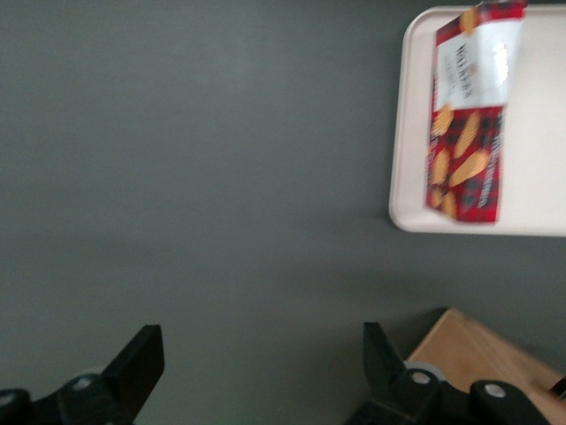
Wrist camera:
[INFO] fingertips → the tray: 351 millimeters
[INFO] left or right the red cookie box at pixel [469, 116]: Right
